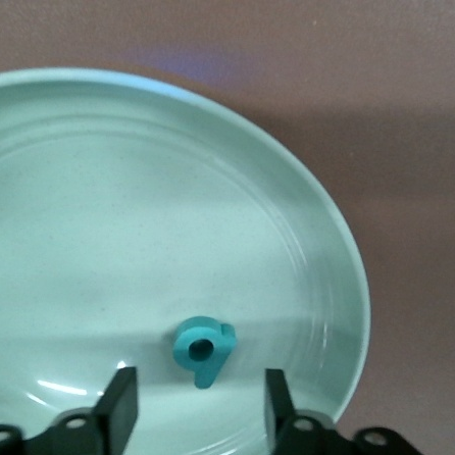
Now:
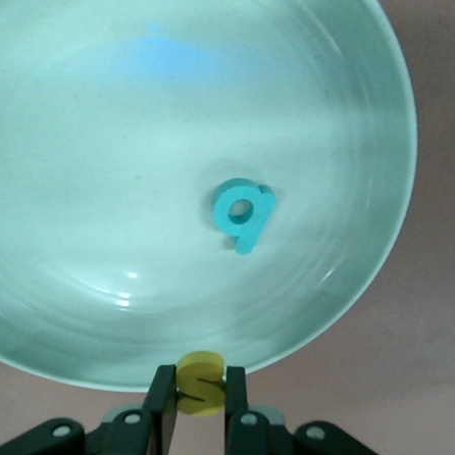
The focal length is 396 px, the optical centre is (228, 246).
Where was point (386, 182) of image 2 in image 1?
[342, 338]
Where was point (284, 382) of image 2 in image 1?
out of view
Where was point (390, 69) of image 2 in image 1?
[339, 245]
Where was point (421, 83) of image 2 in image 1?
[381, 244]
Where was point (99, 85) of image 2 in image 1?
[73, 228]
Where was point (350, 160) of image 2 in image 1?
[309, 312]
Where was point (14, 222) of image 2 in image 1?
out of view
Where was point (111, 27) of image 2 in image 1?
[87, 183]
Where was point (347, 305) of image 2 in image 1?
hidden
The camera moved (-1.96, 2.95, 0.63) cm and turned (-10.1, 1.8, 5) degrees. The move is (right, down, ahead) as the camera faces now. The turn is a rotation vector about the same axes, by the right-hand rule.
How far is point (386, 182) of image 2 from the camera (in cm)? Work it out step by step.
Match in image 1: (342, 338)
Lens distortion: small
Corrected for the turn = (342, 338) rotated by (10.1, -1.8, -5) degrees = (331, 257)
Shift in y = 257 - 182 = 75 px
Pixels from centre = 257 - 246 = 11 px
Depth = (focal length × move down - pixels from centre × move ahead) / shift = (396 × 2.95 - 11 × 0.63) / 75 = (1168.2 - 6.93) / 75 = 1161.27 / 75 = 15.5 cm
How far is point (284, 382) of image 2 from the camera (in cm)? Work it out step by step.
Match in image 1: out of view, so can't triangulate
Estimated depth ≈ 24.8 cm
